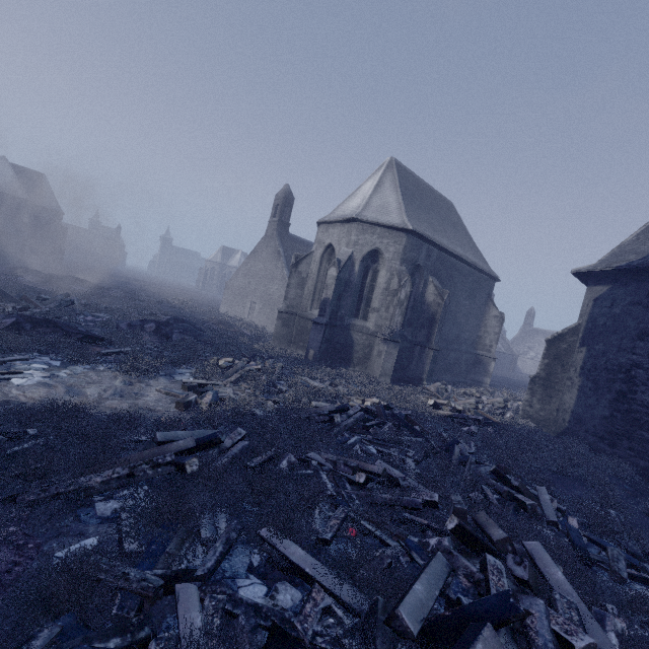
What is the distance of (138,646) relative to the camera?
98.9 inches

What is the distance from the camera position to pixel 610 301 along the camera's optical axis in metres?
12.9

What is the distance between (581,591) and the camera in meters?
4.09

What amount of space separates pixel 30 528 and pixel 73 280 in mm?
27723

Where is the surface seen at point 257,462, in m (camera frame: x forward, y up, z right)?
(5.07, -2.16, -1.05)

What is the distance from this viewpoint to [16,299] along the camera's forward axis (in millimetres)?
12664

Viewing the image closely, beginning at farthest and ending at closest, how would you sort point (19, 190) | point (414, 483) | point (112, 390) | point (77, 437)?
point (19, 190) → point (112, 390) → point (414, 483) → point (77, 437)

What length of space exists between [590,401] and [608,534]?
27.8ft

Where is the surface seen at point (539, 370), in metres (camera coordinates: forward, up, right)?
(14.83, -2.11, 9.85)

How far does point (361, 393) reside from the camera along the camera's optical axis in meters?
11.5

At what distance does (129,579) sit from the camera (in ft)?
9.32

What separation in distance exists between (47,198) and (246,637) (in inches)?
2439

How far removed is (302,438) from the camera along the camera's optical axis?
6.89 m

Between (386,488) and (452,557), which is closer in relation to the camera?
(452,557)

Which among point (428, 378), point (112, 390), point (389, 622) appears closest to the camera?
point (389, 622)

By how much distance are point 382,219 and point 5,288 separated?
62.3ft

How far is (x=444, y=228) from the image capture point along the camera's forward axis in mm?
19469

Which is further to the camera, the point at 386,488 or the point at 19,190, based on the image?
the point at 19,190

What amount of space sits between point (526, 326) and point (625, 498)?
2598 inches

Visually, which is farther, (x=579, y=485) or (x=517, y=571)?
(x=579, y=485)

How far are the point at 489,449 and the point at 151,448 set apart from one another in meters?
8.39

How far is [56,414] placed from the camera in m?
5.17

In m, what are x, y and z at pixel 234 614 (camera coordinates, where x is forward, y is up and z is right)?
(2.96, -2.65, -0.82)
